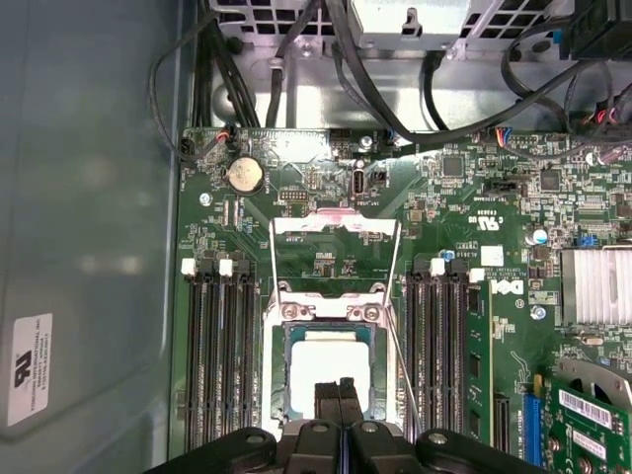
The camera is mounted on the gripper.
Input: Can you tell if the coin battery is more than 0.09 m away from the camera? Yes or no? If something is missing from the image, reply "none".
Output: yes
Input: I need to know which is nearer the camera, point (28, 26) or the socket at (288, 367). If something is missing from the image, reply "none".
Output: point (28, 26)
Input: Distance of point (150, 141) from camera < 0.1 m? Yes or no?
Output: no
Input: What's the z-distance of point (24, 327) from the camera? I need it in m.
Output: 0.113 m
